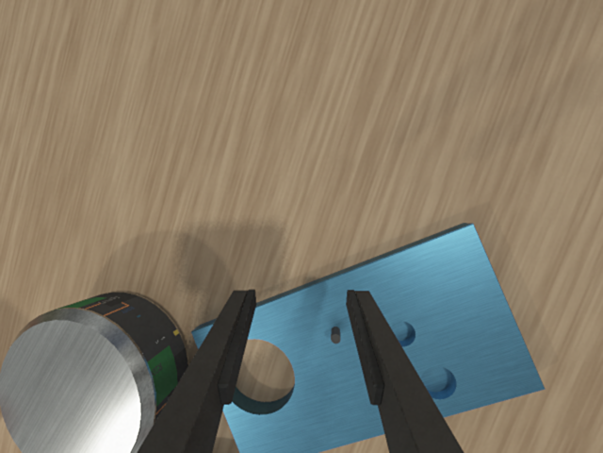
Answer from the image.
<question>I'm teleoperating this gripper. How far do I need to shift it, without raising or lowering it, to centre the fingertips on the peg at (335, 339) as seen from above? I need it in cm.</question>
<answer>3</answer>
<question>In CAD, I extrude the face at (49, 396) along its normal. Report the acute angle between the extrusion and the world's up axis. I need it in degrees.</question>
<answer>0</answer>
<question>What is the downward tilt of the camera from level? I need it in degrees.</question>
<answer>82</answer>
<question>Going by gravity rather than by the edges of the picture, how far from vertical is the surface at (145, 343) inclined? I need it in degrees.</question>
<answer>0</answer>
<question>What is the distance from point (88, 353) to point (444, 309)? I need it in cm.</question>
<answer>17</answer>
